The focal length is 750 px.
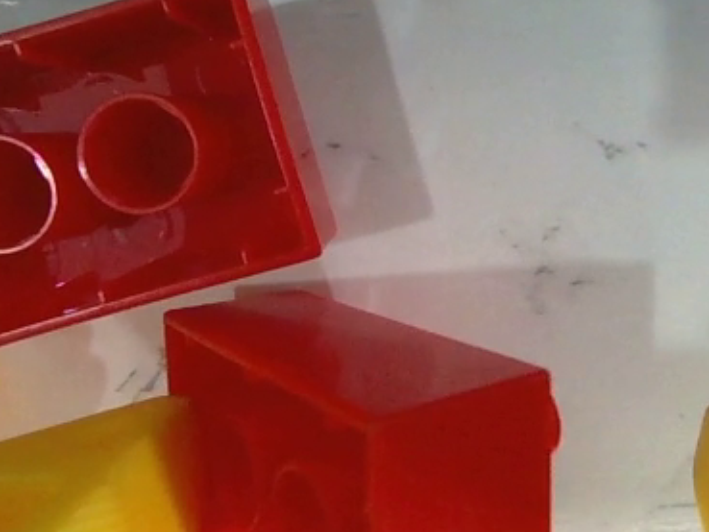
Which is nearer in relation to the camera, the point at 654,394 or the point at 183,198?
the point at 183,198

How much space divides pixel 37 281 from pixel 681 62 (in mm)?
85

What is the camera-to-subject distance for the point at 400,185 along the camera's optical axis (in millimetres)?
103

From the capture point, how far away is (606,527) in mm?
109

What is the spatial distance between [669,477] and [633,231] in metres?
0.04

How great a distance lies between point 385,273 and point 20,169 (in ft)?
0.15

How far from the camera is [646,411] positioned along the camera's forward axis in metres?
0.11

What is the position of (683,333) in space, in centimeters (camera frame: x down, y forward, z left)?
(1.0, 10.4, -4.7)

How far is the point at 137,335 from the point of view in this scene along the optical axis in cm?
11.0

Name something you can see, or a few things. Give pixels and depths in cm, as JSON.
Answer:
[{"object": "glossy red brick", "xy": [371, 500], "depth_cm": 7.3}]

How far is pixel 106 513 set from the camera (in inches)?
2.95

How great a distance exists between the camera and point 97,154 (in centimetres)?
8.3

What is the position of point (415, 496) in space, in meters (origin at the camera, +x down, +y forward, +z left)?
(0.022, 0.074, -0.006)

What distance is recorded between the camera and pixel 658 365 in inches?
4.12

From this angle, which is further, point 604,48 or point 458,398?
point 604,48

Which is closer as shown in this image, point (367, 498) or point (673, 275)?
point (367, 498)

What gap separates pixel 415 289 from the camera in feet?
0.35
